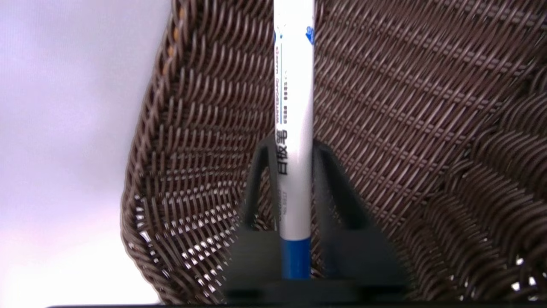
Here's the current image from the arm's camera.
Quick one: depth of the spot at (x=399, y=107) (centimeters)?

17.2

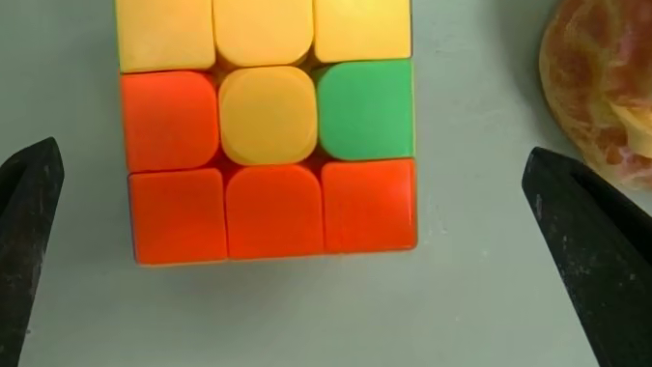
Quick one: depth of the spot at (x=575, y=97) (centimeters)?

16.2

